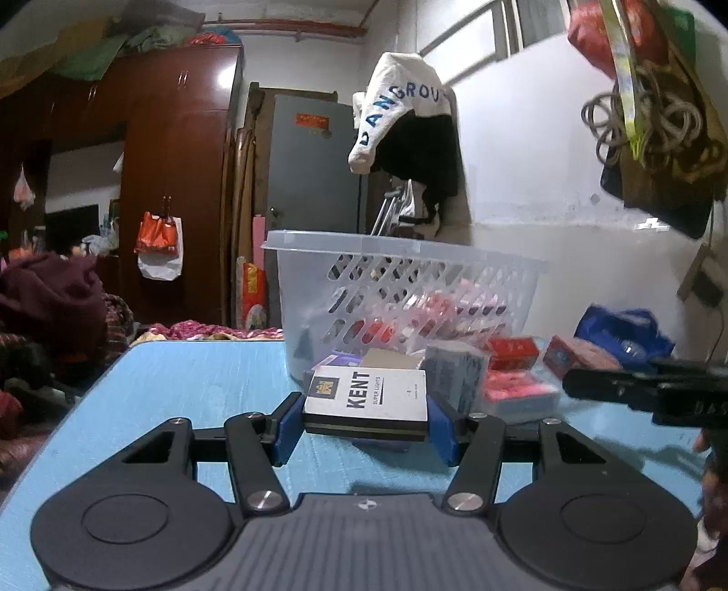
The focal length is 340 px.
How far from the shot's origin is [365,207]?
9.022ft

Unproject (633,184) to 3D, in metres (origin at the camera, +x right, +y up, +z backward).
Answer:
(0.482, 0.247, -0.422)

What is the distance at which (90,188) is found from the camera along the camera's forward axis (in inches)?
80.33

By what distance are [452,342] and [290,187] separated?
2.583 meters

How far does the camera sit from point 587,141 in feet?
2.269

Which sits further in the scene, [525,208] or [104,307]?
[525,208]

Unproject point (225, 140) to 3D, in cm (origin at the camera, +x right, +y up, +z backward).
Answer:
(-96.6, 127.1, -198.1)

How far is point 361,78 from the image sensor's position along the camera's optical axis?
8.071ft

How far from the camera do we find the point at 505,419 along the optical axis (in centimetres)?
23.8

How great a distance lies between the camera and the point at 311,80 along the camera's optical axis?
2462 mm

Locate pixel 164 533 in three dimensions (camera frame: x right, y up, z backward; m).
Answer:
(-0.034, -0.036, -0.042)

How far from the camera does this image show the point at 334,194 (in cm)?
262.4

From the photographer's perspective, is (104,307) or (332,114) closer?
(104,307)

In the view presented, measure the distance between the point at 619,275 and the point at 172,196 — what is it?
96.75 inches

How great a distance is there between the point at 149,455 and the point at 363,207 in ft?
9.315

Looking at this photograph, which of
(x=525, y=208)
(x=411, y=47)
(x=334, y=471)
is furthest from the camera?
(x=411, y=47)

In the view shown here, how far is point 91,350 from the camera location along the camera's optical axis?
65.1 cm

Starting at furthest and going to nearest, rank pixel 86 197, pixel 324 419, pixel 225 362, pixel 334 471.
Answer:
pixel 86 197 > pixel 225 362 > pixel 334 471 > pixel 324 419

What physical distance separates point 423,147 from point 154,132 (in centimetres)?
190.2

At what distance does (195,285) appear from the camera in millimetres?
2151

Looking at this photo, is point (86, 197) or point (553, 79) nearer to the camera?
point (553, 79)

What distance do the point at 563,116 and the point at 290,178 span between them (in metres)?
2.149
